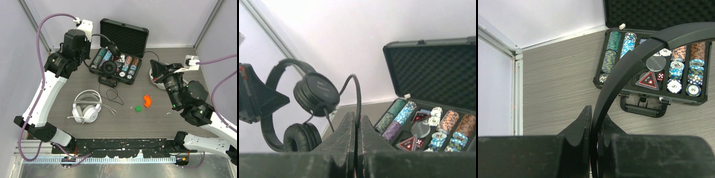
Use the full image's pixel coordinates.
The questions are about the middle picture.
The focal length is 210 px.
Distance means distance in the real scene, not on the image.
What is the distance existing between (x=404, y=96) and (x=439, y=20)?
0.290m

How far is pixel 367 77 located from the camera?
88.7cm

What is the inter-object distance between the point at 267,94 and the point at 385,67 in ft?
1.729

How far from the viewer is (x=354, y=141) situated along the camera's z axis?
94mm

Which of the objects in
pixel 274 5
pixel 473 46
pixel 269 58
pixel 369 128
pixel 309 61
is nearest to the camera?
pixel 369 128

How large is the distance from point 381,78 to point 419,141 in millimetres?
341

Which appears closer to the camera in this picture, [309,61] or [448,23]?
[448,23]

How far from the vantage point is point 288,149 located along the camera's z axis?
0.314 metres

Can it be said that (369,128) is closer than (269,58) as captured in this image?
Yes

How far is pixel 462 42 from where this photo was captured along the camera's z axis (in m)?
0.499

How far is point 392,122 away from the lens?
2.274ft

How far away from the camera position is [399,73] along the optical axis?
2.477 ft

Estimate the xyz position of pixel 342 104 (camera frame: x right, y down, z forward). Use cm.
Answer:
(-7.9, 8.2, 108.4)

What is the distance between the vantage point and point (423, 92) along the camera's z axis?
2.320ft

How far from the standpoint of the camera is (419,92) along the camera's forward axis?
2.359ft

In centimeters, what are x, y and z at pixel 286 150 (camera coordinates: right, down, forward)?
(-11.2, 9.7, 32.0)

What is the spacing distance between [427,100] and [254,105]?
547 millimetres
